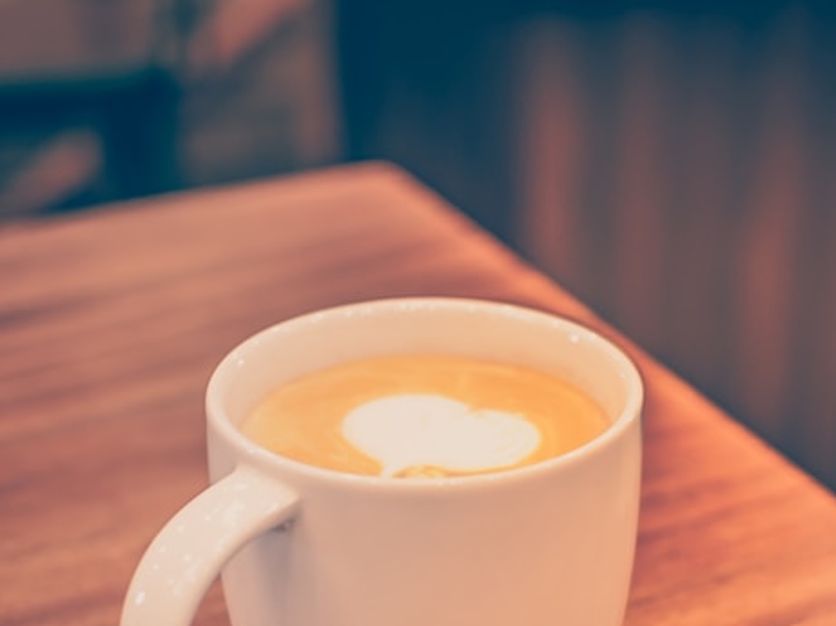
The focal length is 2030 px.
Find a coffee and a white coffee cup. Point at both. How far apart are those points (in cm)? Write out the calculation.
Coffee: pixel (425, 418), depth ≈ 43.9 cm
White coffee cup: pixel (398, 581), depth ≈ 38.6 cm
Offset across the image ≈ 3.2 cm
Depth offset = 43.9 - 38.6 = 5.3 cm
Straight-line distance = √(offset across the image² + depth offset²) = √(3.2² + 5.3²) = 6.2 cm
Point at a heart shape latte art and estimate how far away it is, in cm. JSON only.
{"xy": [437, 434], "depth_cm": 43.2}
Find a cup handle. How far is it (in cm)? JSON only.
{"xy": [173, 619], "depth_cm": 37.4}
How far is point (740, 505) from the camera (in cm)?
53.5
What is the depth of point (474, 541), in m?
0.385
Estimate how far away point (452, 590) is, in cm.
38.8
